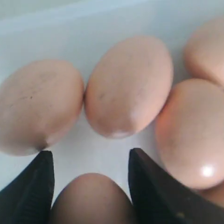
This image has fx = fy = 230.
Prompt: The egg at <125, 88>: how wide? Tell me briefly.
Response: 1.6 in, roughly.

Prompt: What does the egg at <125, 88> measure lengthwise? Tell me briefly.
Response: close to 2.4 in

